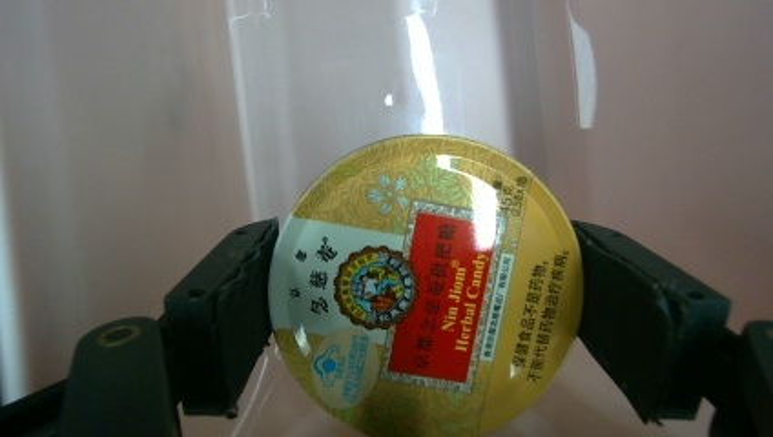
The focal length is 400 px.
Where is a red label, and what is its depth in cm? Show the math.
Location: (432, 341)
Edge pixels: (427, 376), (457, 218)
Size in pixels = sqrt((457 - 427)**2 + (376 - 218)**2) = 161 px
Real size ~ 3.5 cm
Distance = focal length * real size / size in pixels = 400 * 3.5 / 161 = 8.7 cm
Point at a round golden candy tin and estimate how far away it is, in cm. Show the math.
Location: (425, 295)
Edge pixels: (270, 284), (580, 284)
Size in pixels = 580 - 270 = 310 px
Real size ~ 6.6 cm
Distance = focal length * real size / size in pixels = 400 * 6.6 / 310 = 8.5 cm
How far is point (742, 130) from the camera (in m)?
0.20
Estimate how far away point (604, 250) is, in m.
0.08
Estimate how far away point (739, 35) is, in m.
0.20
